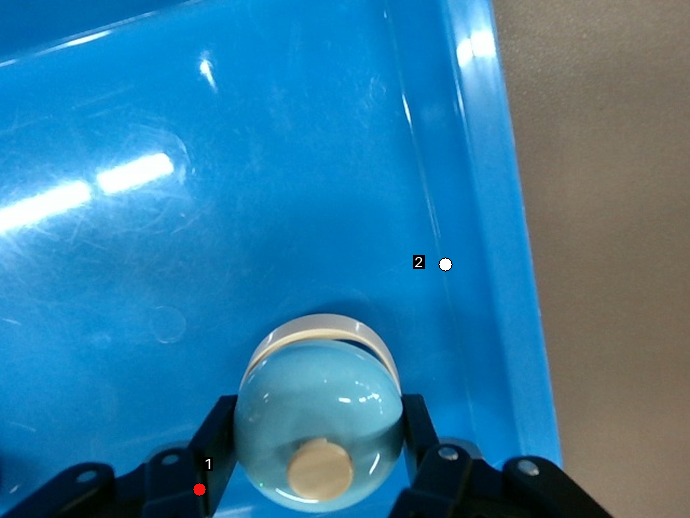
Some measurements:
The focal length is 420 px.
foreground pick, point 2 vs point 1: point 1
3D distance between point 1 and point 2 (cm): 11
